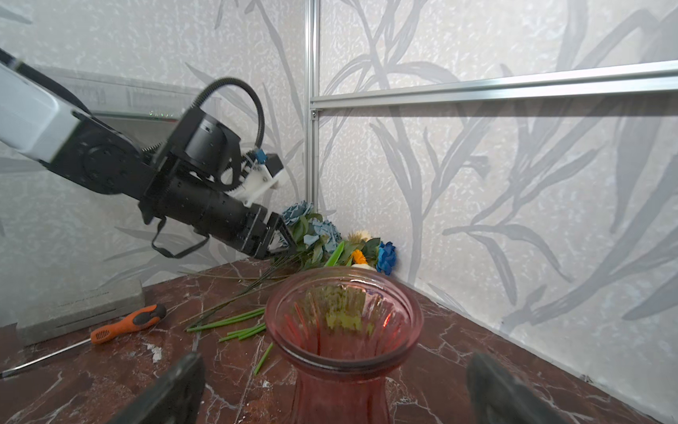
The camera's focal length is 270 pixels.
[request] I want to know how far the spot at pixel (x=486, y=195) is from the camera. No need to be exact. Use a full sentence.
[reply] The range from the camera to the spot at pixel (x=486, y=195) is 505 millimetres.
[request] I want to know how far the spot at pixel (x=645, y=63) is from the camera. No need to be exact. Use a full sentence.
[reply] The range from the camera to the spot at pixel (x=645, y=63) is 342 millimetres.
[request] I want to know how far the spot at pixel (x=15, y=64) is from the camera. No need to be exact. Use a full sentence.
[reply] The range from the camera to the spot at pixel (x=15, y=64) is 238 millimetres.
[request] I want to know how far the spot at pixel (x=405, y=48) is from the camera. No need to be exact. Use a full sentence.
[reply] The range from the camera to the spot at pixel (x=405, y=48) is 582 millimetres.
